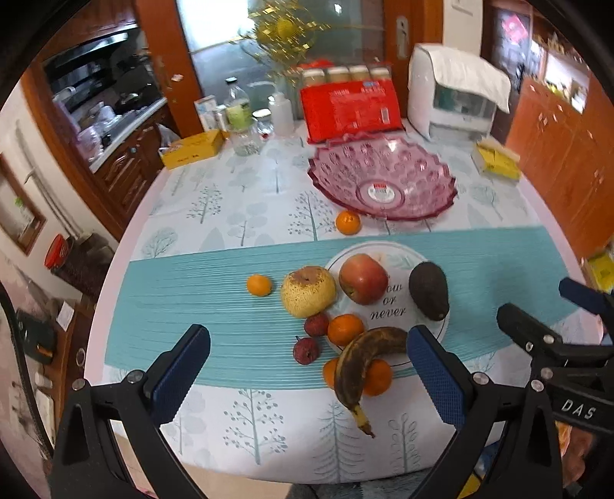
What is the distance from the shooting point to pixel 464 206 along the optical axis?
40.9 cm

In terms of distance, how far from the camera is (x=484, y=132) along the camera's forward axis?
1.577 feet

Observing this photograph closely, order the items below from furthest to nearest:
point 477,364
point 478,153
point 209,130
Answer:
point 209,130 → point 478,153 → point 477,364

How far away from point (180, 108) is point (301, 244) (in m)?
0.69

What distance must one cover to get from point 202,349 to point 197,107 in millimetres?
783

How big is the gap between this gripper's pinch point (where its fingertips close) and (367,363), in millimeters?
139

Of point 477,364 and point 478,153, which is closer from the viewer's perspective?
point 477,364

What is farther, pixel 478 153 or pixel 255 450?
pixel 478 153

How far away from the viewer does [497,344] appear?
0.25m

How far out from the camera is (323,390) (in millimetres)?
263

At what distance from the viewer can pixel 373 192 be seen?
1.448 feet

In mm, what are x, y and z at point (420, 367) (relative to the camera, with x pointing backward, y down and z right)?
(-92, 49, 53)

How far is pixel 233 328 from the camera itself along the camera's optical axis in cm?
32.0

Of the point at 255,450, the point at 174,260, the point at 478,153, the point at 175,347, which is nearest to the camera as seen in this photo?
the point at 175,347

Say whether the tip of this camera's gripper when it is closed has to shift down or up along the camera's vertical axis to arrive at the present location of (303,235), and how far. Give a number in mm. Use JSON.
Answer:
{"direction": "up", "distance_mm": 77}

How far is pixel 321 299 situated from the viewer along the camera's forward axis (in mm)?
278

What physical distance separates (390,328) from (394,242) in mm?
165

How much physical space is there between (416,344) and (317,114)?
57.1cm

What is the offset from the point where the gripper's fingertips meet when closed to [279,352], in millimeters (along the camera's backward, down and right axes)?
(-165, 88, -34)

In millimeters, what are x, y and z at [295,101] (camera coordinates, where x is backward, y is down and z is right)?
(-654, -524, -33)

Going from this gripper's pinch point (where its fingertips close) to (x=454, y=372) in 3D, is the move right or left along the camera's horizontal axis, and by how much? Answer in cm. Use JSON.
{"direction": "right", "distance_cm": 5.6}

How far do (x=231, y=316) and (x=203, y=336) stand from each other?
0.796ft

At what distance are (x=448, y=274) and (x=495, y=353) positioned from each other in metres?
0.15

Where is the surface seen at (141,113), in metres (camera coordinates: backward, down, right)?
(-1.265, -1.174, -1.311)

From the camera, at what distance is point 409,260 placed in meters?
0.35

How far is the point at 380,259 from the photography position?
1.185ft

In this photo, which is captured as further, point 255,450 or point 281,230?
point 281,230
